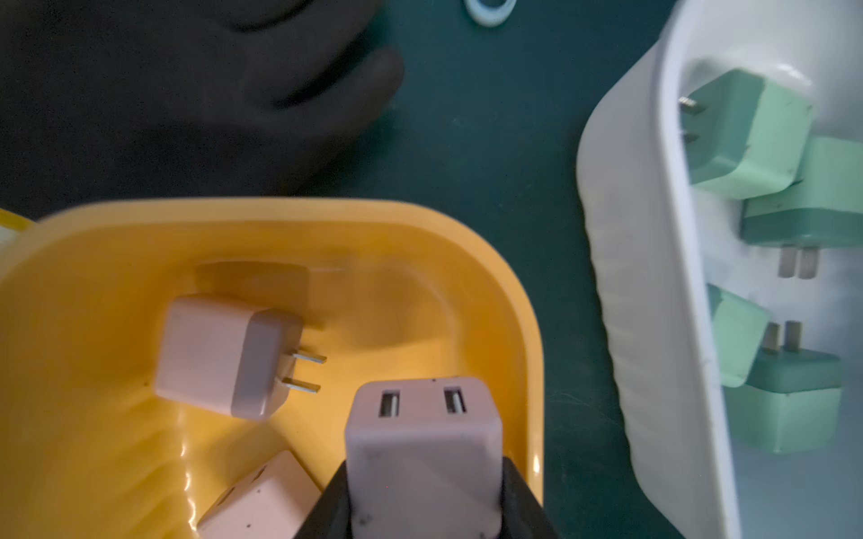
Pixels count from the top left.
the yellow box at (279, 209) lateral displacement from the gripper axis ... 0.042 meters left.
gap fingertips the pink plug ... 0.028 meters.
alignment offset from the tool axis to the black glove ... 0.086 meters left, 0.098 meters up.
gripper approach distance the yellow box ... 0.024 meters.
in-hand camera vertical offset from the gripper axis to the yellow box ... 0.068 meters up.
